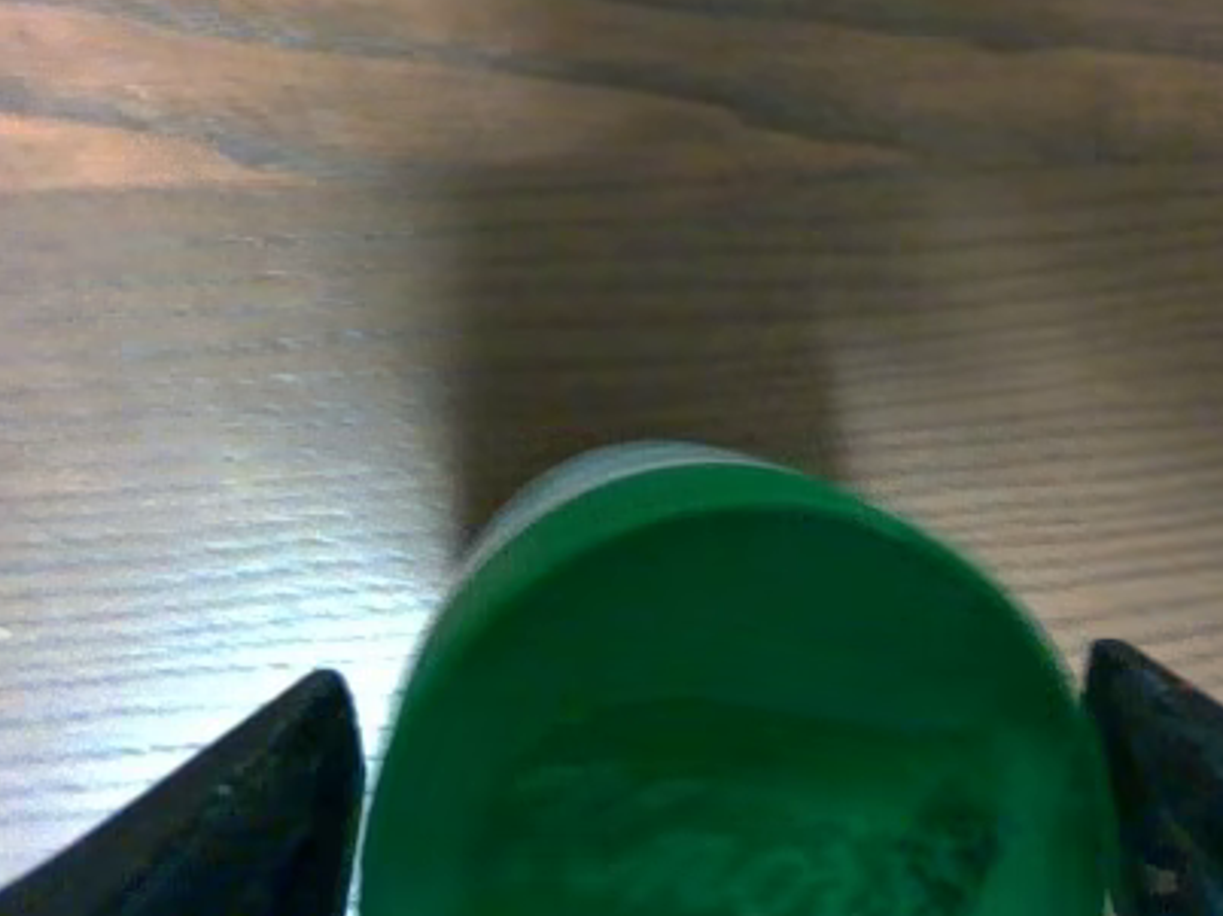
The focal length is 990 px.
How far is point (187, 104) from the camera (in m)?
0.157
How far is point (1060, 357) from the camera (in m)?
0.177
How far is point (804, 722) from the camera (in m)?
0.080
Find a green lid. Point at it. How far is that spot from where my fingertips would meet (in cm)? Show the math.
Where the fingertips would meet: pixel (694, 748), depth ≈ 9.5 cm
Green lid: pixel (743, 741), depth ≈ 7.9 cm
Forward = object depth - fingertip depth = 7.9 - 9.5 = -1.6 cm
Right of the fingertips ≈ 0.4 cm
Down from the fingertips ≈ -0.6 cm
Distance = sqrt(forward^2 + right^2 + down^2) = sqrt((-1.6)^2 + 0.4^2 + (-0.6)^2) = 1.8 cm
